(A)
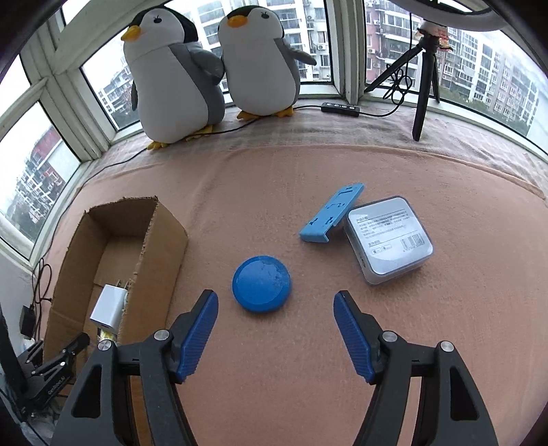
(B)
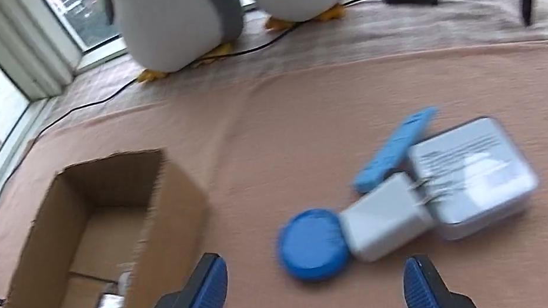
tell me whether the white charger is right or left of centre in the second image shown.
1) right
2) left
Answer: 1
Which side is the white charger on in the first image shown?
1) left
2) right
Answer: 1
